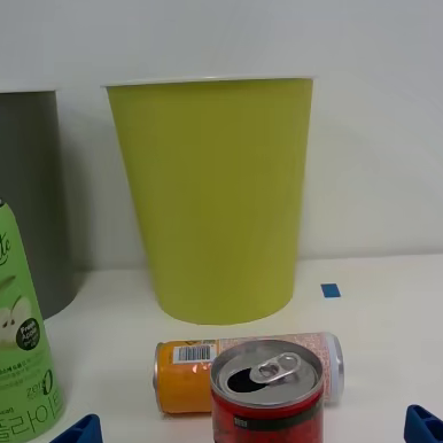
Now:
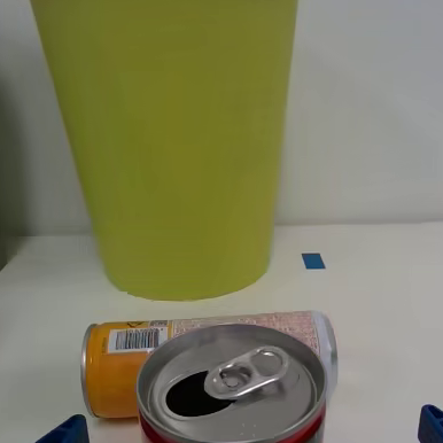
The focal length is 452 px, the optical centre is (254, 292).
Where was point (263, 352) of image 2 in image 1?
[285, 357]
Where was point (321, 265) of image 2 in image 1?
[337, 294]
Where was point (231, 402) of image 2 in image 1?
[266, 385]
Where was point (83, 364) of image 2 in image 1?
[155, 371]
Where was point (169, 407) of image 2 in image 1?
[229, 387]
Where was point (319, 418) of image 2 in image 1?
[319, 393]
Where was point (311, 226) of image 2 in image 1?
[330, 259]
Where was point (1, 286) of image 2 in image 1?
[75, 313]
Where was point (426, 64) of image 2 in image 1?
[425, 122]
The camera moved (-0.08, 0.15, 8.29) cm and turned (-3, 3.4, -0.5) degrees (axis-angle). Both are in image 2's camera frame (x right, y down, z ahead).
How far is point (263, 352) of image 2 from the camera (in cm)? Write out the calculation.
Match in image 1: (285, 357)
Lens distortion: small
With the camera's turn undone = (285, 357) rotated by (3, -3.4, 0.5) degrees = (258, 333)
Shift in y = 333 − 352 = -19 px
Pixels from centre = 333 − 292 = 41 px
Depth = (focal length × move down − pixels from centre × move ahead) ÷ shift = (452 × 0.15 − 41 × 8.29) ÷ (-19) = (67.8 − 339.89) ÷ (-19) = -272.09 ÷ (-19) = 14.3 cm
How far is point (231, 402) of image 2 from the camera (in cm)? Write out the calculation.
Match in image 1: (266, 385)
Lens distortion: small
With the camera's turn undone = (266, 385) rotated by (3, -3.4, 0.5) degrees = (238, 361)
Shift in y = 361 − 402 = -41 px
Pixels from centre = 361 − 292 = 69 px
Depth = (focal length × move down − pixels from centre × move ahead) ÷ shift = (452 × 0.15 − 69 × 8.29) ÷ (-41) = (67.8 − 572.01) ÷ (-41) = -504.21 ÷ (-41) = 12.3 cm
